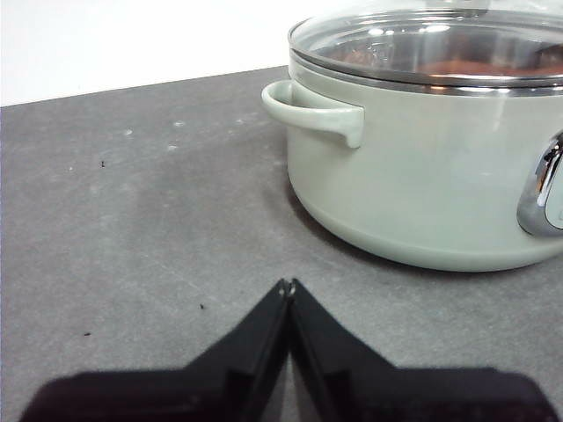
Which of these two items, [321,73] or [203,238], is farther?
[203,238]

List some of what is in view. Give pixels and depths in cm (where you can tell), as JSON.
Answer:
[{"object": "lid", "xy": [413, 45]}, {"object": "pot", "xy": [413, 176], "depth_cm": 22.7}]

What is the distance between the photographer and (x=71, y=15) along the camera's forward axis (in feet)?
1.990

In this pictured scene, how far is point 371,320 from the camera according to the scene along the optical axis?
0.838 ft

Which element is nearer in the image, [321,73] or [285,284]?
[285,284]

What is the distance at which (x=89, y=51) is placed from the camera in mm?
640

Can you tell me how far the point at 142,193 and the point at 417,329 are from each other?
0.927 feet

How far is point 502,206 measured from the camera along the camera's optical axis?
22.4cm

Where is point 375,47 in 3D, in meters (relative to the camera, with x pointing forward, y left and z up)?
(0.368, -0.080, 0.151)

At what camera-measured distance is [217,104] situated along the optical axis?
23.41 inches

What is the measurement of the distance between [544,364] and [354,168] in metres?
0.153

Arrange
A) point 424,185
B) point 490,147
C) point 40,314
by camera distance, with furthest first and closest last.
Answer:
point 40,314
point 424,185
point 490,147

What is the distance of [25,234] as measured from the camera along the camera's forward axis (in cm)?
34.8

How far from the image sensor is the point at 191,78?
71.1cm

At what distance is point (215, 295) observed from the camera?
280mm

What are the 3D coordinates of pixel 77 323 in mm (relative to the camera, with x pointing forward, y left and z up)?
(265, 139, -74)

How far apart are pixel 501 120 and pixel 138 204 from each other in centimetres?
31.0

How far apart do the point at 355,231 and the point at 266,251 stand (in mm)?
79
